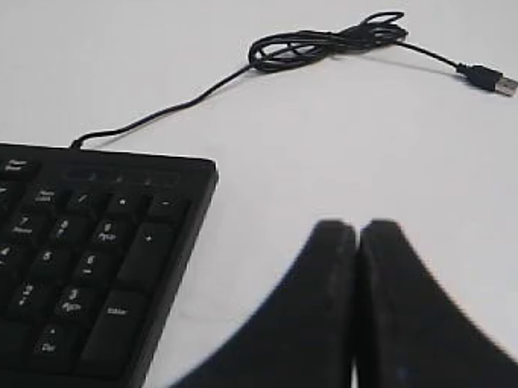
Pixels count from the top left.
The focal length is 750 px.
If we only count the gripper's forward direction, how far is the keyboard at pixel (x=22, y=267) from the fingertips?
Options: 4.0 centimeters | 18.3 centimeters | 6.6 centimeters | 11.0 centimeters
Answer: 18.3 centimeters
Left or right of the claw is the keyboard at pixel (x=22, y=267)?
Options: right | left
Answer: left
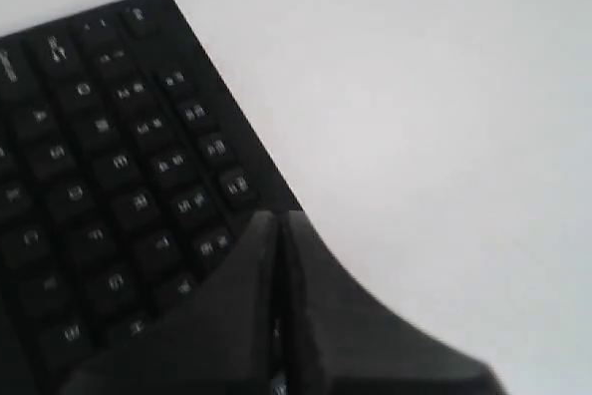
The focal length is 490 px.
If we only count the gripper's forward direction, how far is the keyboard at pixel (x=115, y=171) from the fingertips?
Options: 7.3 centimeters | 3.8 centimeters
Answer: 7.3 centimeters
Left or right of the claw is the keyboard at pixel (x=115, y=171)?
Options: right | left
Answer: left
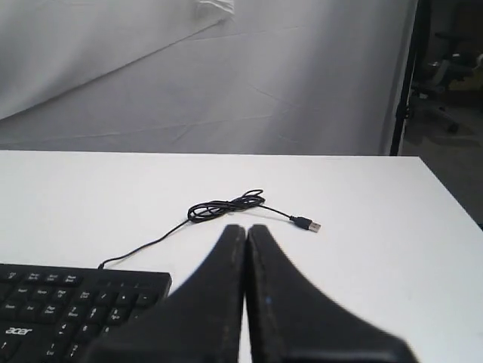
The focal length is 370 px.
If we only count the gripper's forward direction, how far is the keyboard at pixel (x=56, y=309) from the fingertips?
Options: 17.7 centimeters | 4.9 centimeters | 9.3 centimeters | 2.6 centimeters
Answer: 17.7 centimeters
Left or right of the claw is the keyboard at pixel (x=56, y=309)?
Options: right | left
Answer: left
